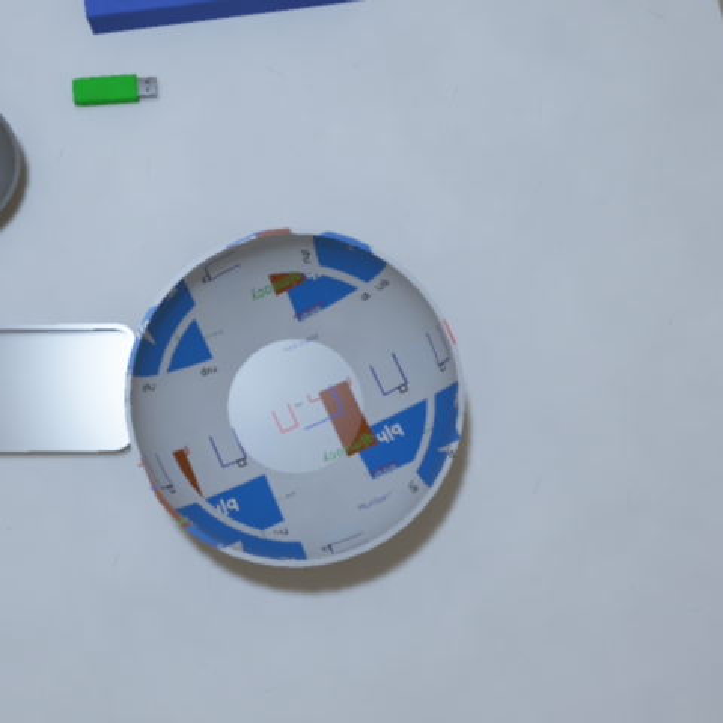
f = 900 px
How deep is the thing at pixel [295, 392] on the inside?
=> 6.1 cm
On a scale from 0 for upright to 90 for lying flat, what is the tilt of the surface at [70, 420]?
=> 90°
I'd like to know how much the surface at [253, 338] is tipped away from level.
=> 31°
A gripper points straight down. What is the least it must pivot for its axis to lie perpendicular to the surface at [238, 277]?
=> 55°
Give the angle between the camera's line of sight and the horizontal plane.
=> 80°
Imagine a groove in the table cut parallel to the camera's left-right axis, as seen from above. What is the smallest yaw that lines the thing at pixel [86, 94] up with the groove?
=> 6°
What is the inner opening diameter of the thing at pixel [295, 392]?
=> 17.6 cm
